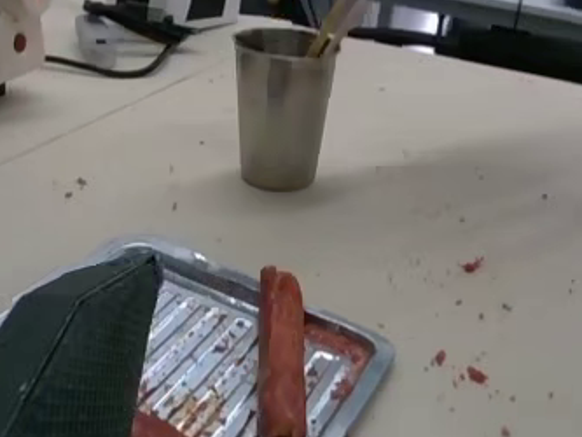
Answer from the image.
Question: depth of pixel <215, 228>
Use millimetres.
Answer: The distance from the camera to pixel <215, 228> is 378 millimetres.

Question: From where the camera sits, does pixel <76, 381> lie nearer than pixel <277, 310>? Answer yes or no.
Answer: yes

Question: Determine whether pixel <186, 7> or pixel <504, 282> is closer to the camera.
Answer: Between pixel <186, 7> and pixel <504, 282>, the lens is nearest to pixel <504, 282>.

Question: Please tell me the depth of pixel <70, 53> as seen from the camera. Use millimetres.
Answer: Pixel <70, 53> sits 615 millimetres from the camera.

